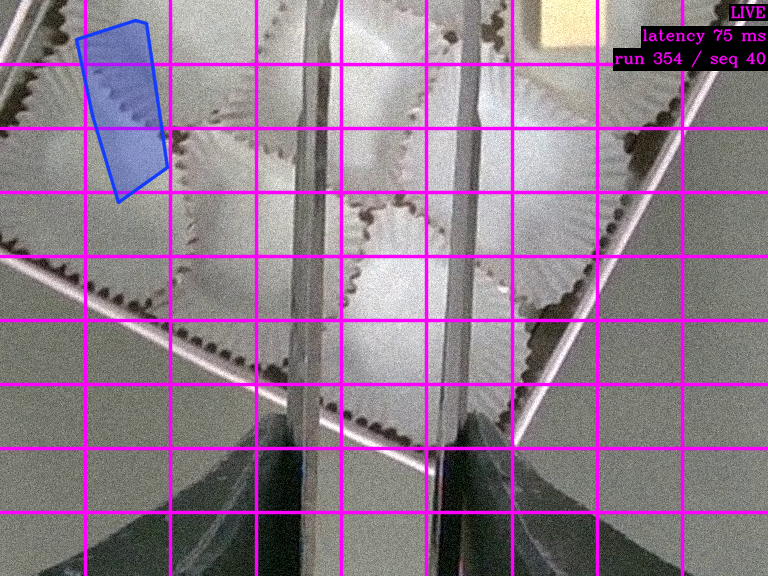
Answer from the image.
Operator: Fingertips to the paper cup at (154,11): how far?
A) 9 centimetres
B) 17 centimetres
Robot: B)
